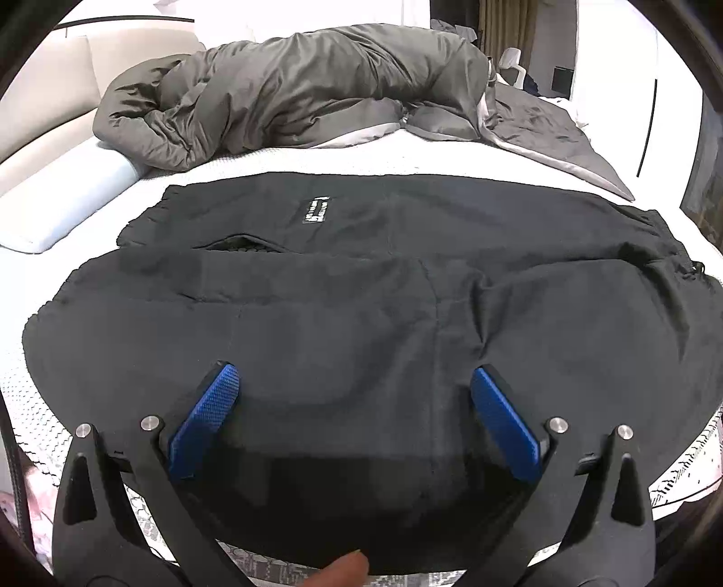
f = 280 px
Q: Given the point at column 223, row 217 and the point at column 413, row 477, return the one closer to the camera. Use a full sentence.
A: Comparing the point at column 223, row 217 with the point at column 413, row 477, the nearer to the camera is the point at column 413, row 477.
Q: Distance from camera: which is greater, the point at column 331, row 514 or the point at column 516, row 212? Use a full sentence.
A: Of the point at column 331, row 514 and the point at column 516, row 212, the more remote from the camera is the point at column 516, row 212.
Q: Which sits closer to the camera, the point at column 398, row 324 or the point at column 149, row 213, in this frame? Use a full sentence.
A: Checking the point at column 398, row 324 against the point at column 149, row 213, the one with less depth is the point at column 398, row 324.
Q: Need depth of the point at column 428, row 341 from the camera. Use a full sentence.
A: The distance between the lens and the point at column 428, row 341 is 138 mm.
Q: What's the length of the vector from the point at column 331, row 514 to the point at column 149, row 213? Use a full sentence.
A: Measured point to point, the point at column 331, row 514 and the point at column 149, row 213 are 445 mm apart.
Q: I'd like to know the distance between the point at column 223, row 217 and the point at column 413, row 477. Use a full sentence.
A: Measured in 3D, the distance from the point at column 223, row 217 to the point at column 413, row 477 is 321 mm.
